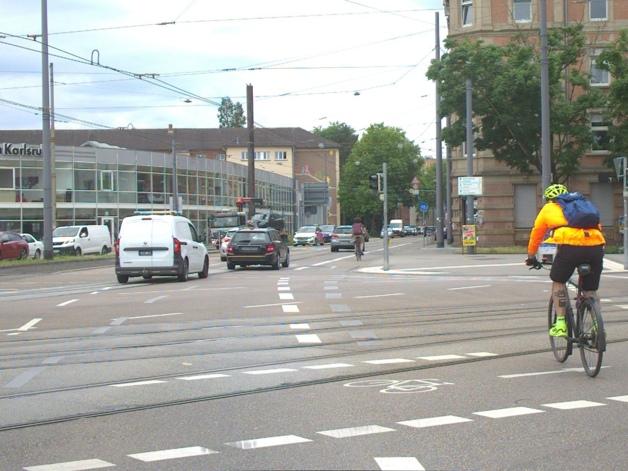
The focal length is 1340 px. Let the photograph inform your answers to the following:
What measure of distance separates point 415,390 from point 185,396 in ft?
6.17

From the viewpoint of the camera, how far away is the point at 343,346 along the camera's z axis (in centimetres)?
1502

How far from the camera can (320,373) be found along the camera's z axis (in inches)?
483

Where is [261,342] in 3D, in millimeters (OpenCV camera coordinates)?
(-599, 1230, 15510)

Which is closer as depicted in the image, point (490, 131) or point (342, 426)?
point (342, 426)

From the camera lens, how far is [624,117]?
71.2 metres

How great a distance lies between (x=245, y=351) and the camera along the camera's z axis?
14.7m

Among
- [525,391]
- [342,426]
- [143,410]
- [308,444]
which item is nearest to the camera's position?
[308,444]

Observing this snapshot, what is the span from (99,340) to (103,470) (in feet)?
28.6

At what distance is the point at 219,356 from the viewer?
551 inches

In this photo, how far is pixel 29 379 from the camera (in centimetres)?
1189

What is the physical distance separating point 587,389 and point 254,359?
3718mm

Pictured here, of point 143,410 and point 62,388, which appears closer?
point 143,410

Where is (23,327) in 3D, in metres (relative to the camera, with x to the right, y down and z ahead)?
(-4.02, 1.27, 18.68)

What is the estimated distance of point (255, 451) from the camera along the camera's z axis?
8381mm

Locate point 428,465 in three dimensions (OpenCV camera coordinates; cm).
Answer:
(68, 136, 801)

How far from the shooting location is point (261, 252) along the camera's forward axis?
44.6 meters

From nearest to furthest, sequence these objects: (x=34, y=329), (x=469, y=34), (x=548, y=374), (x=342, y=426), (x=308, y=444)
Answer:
1. (x=308, y=444)
2. (x=342, y=426)
3. (x=548, y=374)
4. (x=34, y=329)
5. (x=469, y=34)

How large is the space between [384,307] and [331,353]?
26.3 feet

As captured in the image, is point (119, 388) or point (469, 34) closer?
point (119, 388)

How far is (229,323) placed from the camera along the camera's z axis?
753 inches

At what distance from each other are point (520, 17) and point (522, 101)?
1193cm

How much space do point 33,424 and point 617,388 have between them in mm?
4854
